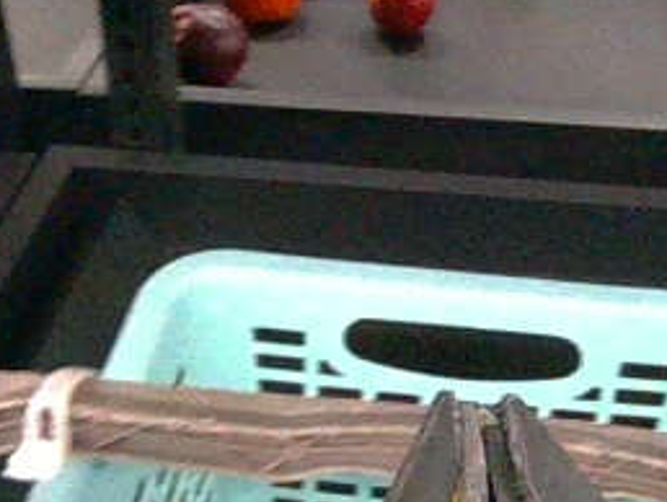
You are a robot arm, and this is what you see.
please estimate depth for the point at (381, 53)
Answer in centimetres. The point at (381, 53) sits about 109.6 cm away.
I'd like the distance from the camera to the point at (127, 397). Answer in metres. Roughly 0.248 m from the viewpoint.
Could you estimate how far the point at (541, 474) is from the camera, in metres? Roughly 0.084 m from the viewpoint.
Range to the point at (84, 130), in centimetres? Estimated at 86.9 cm.
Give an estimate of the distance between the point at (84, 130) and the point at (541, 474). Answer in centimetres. Roughly 82.5 cm.
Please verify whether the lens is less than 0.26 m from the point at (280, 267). Nope
